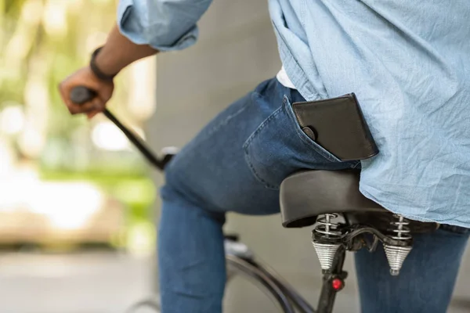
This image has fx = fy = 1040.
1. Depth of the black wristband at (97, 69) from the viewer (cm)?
Approx. 179.4cm.
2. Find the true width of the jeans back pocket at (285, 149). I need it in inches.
Approx. 6.3in.
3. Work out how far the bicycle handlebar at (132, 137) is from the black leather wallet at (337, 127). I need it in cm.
Approx. 72.0cm.
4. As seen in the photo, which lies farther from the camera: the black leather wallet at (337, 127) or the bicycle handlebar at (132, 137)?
The bicycle handlebar.
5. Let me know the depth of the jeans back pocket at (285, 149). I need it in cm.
Approx. 148.3cm.
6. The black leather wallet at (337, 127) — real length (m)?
Approx. 0.131m.
